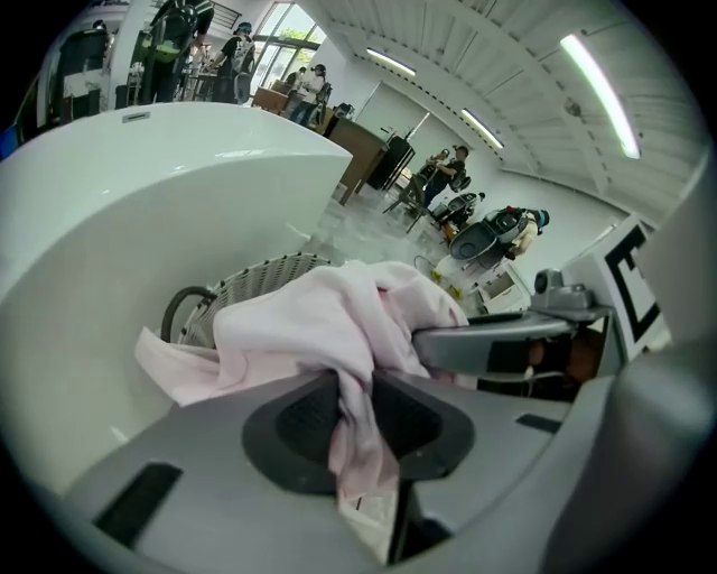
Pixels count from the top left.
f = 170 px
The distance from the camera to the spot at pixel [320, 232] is 1.15 meters.
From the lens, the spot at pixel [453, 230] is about 3.35 meters away.
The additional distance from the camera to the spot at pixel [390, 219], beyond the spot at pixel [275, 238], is 1.66 meters.
